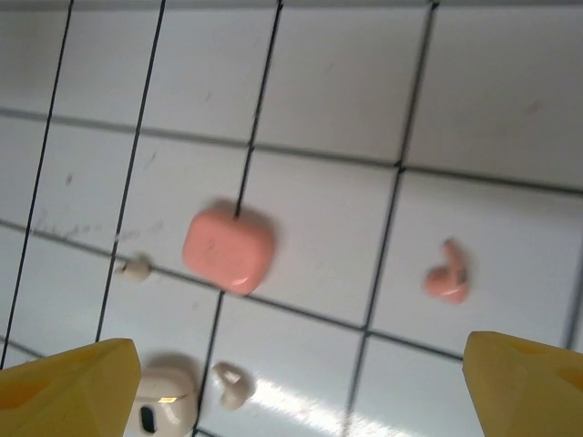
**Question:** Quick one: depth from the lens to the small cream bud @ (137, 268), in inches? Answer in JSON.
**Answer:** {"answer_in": 10.4}

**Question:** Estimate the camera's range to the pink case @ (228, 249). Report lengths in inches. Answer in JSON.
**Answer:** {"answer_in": 8.8}

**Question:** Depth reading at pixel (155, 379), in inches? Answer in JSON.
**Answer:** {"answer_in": 9.5}

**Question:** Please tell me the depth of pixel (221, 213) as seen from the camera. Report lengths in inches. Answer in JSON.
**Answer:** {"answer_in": 9.7}

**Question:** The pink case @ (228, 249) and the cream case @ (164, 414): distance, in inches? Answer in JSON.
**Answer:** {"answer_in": 4.6}

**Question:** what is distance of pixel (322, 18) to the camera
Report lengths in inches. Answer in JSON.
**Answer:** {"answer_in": 9.2}

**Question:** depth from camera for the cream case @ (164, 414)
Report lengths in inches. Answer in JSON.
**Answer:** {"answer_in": 9.1}

